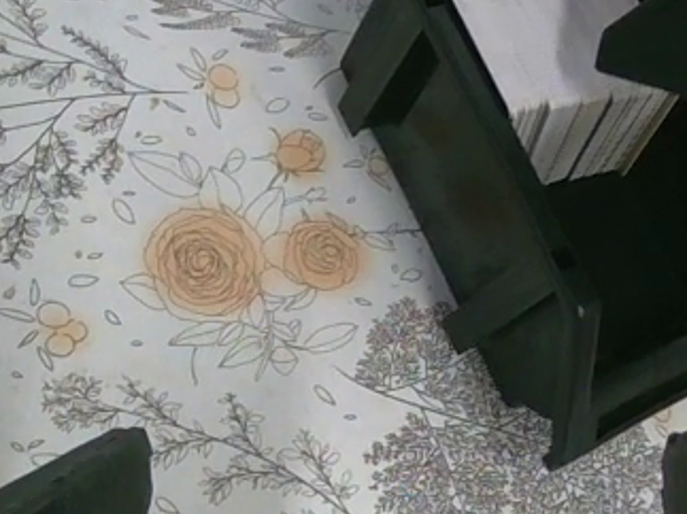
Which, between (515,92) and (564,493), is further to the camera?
(564,493)

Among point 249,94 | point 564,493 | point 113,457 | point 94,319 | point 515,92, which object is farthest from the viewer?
point 249,94

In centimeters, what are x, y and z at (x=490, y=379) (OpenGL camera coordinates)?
(5.3, -4.4, -32.5)

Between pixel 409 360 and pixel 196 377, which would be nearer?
pixel 196 377

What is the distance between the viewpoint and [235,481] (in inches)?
11.24

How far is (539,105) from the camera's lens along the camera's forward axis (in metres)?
0.27

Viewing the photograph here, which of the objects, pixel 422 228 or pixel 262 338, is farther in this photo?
pixel 422 228

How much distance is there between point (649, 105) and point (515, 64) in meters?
0.06

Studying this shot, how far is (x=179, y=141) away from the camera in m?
0.33

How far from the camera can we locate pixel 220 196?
12.66 inches

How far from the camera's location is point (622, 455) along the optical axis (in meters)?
0.33

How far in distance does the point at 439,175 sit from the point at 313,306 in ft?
0.20

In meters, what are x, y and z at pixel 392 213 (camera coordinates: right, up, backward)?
(0.019, 0.016, -0.340)

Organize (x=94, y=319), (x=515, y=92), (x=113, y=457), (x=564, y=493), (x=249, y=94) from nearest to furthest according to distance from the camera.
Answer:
1. (x=113, y=457)
2. (x=515, y=92)
3. (x=94, y=319)
4. (x=564, y=493)
5. (x=249, y=94)

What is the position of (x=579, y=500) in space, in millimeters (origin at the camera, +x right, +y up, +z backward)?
(85, -88, -318)

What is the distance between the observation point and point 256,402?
297mm

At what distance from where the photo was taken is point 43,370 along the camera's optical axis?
0.925 feet

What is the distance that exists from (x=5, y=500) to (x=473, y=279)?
0.725 feet

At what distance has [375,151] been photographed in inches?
13.65

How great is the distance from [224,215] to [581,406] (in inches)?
5.34

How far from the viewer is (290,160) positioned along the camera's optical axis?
1.099 feet

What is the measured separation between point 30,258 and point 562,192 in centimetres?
19.8

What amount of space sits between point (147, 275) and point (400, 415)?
96 millimetres
